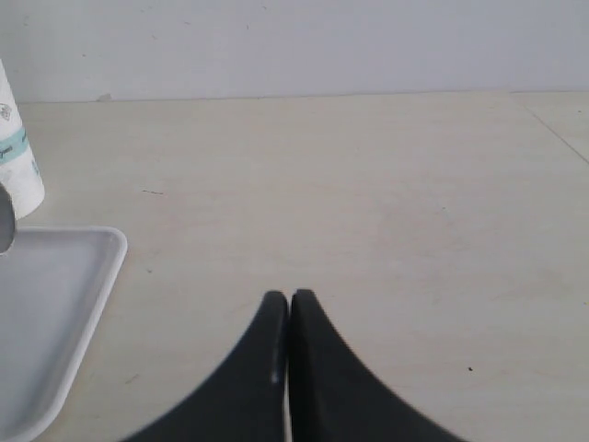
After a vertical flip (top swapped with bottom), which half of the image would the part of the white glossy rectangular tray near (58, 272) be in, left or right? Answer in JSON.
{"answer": "left"}
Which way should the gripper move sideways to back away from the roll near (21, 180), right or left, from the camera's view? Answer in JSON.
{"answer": "right"}
